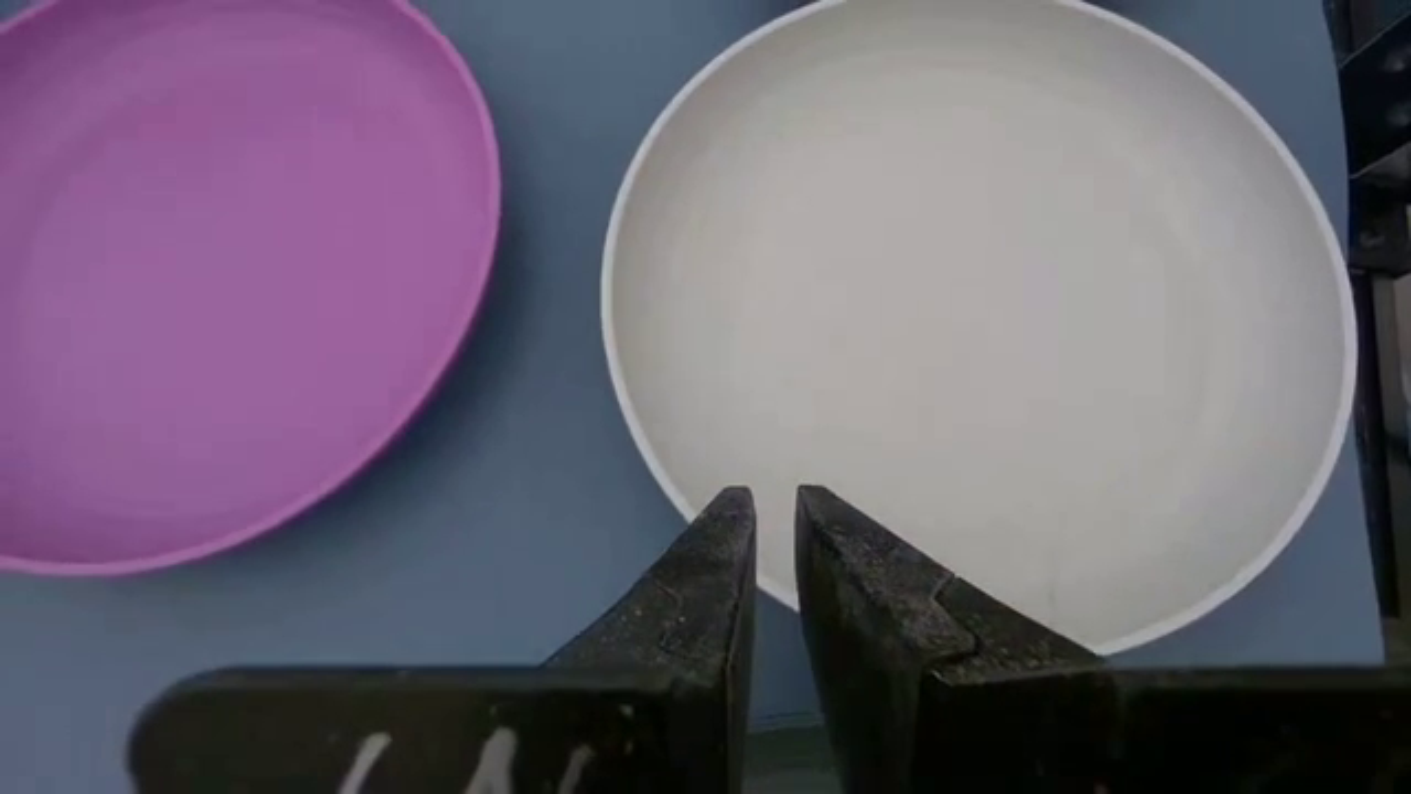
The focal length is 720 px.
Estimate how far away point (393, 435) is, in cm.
18.3
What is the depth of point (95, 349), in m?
0.211
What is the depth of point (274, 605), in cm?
19.3
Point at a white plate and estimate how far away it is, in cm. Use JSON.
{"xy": [984, 309], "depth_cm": 20.7}
